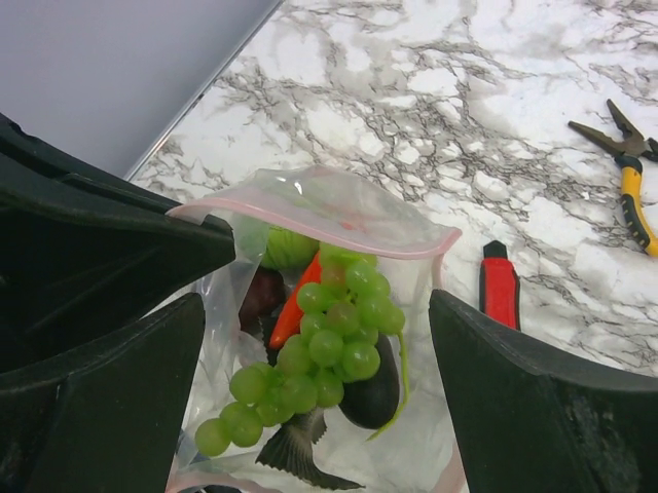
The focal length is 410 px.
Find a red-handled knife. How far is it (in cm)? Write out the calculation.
Location: (500, 293)
Edges: (480, 285), (519, 284)
Size in the image = √((519 - 480)² + (285 - 284)²) = 39 px
Real size ≈ 3.2 cm
Depth = focal length · real size / size in the image = 410 · 3.2 / 39 = 33.6 cm
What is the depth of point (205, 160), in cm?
49.6
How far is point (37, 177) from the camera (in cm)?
10.9
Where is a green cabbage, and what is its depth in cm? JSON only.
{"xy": [287, 247], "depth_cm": 33.5}
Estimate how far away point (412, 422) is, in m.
0.339
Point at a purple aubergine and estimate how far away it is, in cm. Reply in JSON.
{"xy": [372, 395], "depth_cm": 21.9}
